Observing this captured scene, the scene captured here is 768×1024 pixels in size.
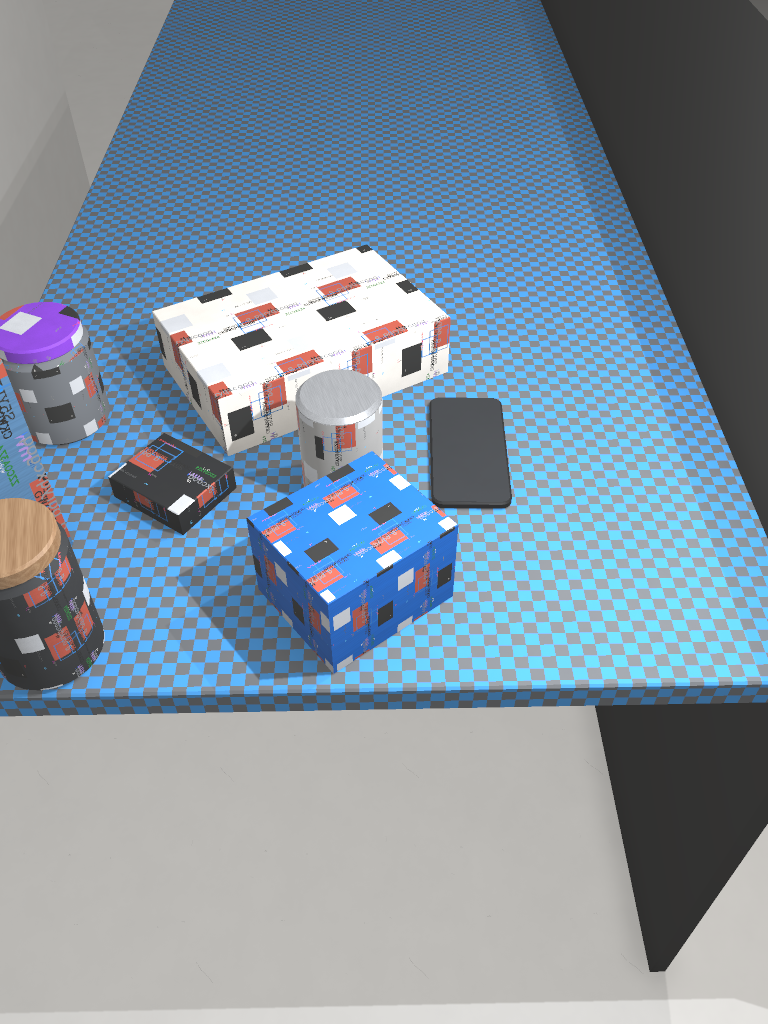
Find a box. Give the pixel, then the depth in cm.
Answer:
(298, 338), 87.9 cm

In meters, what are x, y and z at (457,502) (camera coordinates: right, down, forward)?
(0.067, -0.009, 0.808)

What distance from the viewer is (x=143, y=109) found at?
56.46 inches

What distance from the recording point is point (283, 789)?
1338 mm

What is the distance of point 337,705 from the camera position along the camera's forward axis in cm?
69.6

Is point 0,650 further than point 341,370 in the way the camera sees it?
No

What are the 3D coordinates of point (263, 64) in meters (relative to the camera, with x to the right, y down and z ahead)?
(-0.212, -0.786, 1.564)

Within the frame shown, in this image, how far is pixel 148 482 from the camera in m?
0.801

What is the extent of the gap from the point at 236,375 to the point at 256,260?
1.089 ft

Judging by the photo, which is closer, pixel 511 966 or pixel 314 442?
pixel 314 442

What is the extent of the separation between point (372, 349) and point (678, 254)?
389 mm

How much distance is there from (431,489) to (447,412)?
11.0 cm

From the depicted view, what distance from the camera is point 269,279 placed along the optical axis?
954 millimetres

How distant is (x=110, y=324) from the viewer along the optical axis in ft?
3.345

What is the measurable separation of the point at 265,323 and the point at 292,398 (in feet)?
0.308

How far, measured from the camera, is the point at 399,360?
903 millimetres

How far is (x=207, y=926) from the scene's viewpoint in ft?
3.945

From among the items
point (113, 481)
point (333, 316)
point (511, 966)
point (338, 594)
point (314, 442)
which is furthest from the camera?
point (511, 966)
